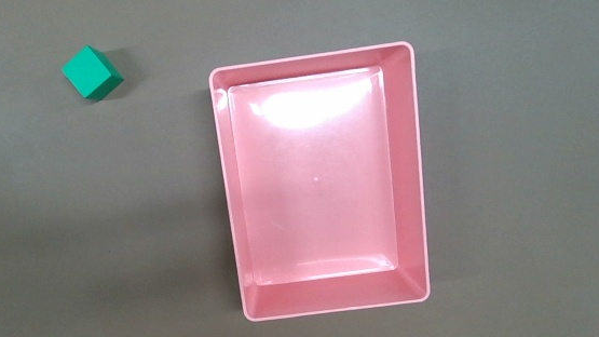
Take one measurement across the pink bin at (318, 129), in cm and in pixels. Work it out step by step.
Physical span ~ 32.5 cm
Opposite edges: (309, 56), (346, 309)
Span in pixels = sqrt((346 - 309)**2 + (309 - 56)**2) = 256 px
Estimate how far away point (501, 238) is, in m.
0.615
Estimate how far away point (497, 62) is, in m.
0.571
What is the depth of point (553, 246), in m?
0.615
